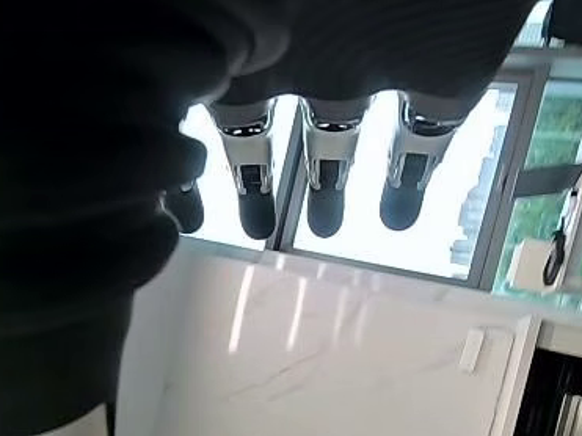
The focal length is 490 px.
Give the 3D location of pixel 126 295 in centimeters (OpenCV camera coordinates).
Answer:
(-2.2, 1.1, 6.6)

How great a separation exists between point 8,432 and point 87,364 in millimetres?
12

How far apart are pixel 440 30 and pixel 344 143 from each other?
0.067 metres

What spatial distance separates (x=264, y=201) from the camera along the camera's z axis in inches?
7.21

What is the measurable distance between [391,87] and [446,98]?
13 mm

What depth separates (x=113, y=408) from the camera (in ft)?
0.226

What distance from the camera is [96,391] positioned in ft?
0.211

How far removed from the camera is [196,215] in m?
0.180

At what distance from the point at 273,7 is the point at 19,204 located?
1.59 inches

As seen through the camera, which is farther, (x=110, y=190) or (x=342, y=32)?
(x=342, y=32)

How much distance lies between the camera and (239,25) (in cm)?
6.8

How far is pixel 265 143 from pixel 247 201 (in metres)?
0.035

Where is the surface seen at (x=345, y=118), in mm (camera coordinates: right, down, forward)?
(14, -24, 129)

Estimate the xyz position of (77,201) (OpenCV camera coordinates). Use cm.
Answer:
(-2.3, -0.2, 5.4)

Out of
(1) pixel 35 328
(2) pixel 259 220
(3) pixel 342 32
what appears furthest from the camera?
(2) pixel 259 220

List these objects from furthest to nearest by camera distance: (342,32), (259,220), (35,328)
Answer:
(259,220)
(342,32)
(35,328)

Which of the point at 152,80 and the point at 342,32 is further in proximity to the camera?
the point at 342,32

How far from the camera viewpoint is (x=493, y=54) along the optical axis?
9.0 cm

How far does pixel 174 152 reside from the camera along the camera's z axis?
66mm

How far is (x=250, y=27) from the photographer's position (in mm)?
69

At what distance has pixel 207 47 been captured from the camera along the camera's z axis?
66 millimetres
